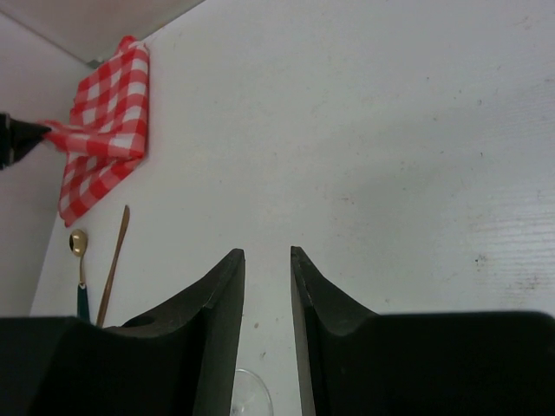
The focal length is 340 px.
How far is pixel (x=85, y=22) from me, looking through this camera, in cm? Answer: 66.9 centimeters
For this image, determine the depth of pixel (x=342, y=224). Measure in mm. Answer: 305 millimeters
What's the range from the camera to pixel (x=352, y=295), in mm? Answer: 283 millimeters
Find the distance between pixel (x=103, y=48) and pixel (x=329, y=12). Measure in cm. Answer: 58.0 centimeters
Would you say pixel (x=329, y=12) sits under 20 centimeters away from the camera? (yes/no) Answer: no
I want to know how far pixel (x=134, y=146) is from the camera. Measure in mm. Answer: 517 millimeters
